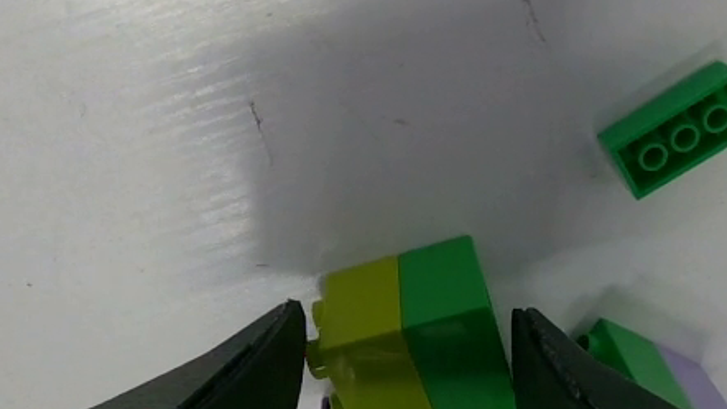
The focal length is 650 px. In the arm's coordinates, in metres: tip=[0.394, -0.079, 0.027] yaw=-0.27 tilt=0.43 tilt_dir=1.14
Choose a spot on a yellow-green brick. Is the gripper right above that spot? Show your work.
Yellow-green brick: pixel (365, 352)
Spot straight below the gripper: (406, 317)
Gap right in the image ≈ -0.010 m
Gap up in the image ≈ -0.003 m
Image right, in the arm's axes = (cos(yaw), sin(yaw)) = (cos(-0.27), sin(-0.27)) = (0.964, -0.267)
Image up, in the arm's axes = (-sin(yaw), cos(yaw)) = (0.267, 0.964)
Move = gap right × image right + gap up × image up = -0.010 × (0.964, -0.267) + (-0.003) × (0.267, 0.964) = (-0.010, 0.000) m
New position = tip + move = (0.394, -0.079) + (-0.010, 0.000) = (0.384, -0.079) m
Distance to move = √((-0.010)² + 0.000²) = 0.010 m
Lined up (within 0.02 m)? 0.010 < 0.02, so yes
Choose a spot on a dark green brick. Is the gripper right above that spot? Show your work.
Dark green brick: pixel (459, 344)
Spot straight below the gripper: (406, 317)
Gap right in the image ≈ 0.012 m
Gap up in the image ≈ -0.001 m
Image right, in the arm's axes = (cos(yaw), sin(yaw)) = (cos(-0.27), sin(-0.27)) = (0.964, -0.267)
Image up, in the arm's axes = (-sin(yaw), cos(yaw)) = (0.267, 0.964)
Move = gap right × image right + gap up × image up = 0.012 × (0.964, -0.267) + (-0.001) × (0.267, 0.964) = (0.011, -0.004) m
New position = tip + move = (0.394, -0.079) + (0.011, -0.004) = (0.405, -0.083) m
Distance to move = √(0.011² + (-0.004)²) = 0.012 m
Lined up (within 0.02 m)? 0.012 < 0.02, so yes
